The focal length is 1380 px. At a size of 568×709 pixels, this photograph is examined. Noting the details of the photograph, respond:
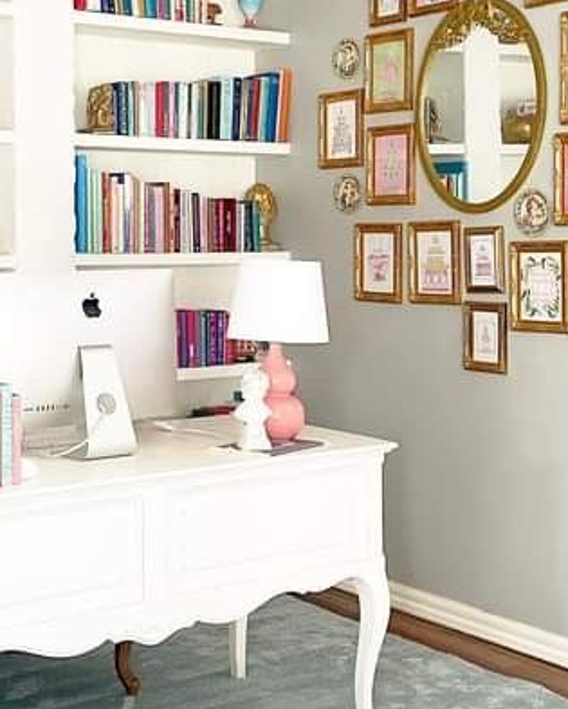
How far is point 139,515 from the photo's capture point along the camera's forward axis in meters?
3.03

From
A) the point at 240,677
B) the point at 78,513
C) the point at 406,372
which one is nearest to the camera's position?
the point at 78,513

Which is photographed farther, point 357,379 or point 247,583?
point 357,379

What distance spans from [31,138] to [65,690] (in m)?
1.75

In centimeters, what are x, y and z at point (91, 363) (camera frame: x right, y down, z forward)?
(-44, 2, 313)

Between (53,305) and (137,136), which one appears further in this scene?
(137,136)

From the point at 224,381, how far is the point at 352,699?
1718 mm

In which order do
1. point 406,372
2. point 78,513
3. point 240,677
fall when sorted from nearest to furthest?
1. point 78,513
2. point 240,677
3. point 406,372

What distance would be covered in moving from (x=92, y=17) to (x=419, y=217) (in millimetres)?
1292

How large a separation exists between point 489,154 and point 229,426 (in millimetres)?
1243

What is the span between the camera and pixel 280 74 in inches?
198

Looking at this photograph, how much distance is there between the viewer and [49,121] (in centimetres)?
447

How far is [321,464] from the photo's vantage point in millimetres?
3353

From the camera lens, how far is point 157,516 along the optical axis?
10.0ft

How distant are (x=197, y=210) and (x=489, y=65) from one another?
4.20ft

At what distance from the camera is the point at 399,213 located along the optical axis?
4609 millimetres

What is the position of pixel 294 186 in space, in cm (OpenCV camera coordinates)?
(4, -63, 512)

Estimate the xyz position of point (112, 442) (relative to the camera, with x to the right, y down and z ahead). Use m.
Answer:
(-0.39, 0.20, 3.17)

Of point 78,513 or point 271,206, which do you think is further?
point 271,206

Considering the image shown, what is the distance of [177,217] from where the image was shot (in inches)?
194

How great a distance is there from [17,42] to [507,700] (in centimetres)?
249

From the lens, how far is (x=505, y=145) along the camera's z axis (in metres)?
4.18

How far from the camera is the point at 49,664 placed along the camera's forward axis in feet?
13.1
